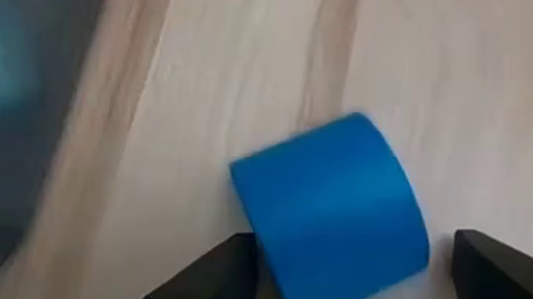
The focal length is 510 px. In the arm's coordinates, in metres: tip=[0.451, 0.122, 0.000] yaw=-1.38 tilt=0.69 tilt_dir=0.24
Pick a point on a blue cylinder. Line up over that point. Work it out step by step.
Blue cylinder: pixel (331, 217)
Where the gripper would land: (355, 252)
Offset right in the image ≈ -0.005 m
Offset up in the image ≈ 0.004 m
Image right, in the arm's axes = (cos(yaw), sin(yaw)) = (cos(-1.38), sin(-1.38)) = (0.190, -0.982)
Image up, in the arm's axes = (-sin(yaw), cos(yaw)) = (0.982, 0.190)
Move = offset right × image right + offset up × image up = -0.005 × (0.190, -0.982) + 0.004 × (0.982, 0.190) = (0.003, 0.006) m
Target = tip + move = (0.451, 0.122) + (0.003, 0.006) = (0.454, 0.128) m
Length of the move = √(0.003² + 0.006²) = 0.007 m
Already lined up (within 0.02 m)? 0.007 < 0.02, so yes
